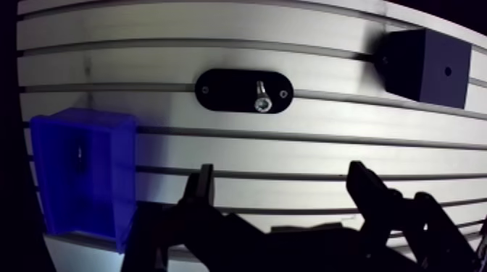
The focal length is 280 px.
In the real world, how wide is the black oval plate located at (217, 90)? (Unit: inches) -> Around 1.8 inches
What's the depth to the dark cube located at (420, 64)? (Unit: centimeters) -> Around 22.1 centimeters
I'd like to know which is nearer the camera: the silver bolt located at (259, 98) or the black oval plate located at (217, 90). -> The silver bolt
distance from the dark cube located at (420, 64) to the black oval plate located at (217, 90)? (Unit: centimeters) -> Around 21.3 centimeters
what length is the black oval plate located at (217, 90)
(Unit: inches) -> Around 4.1 inches
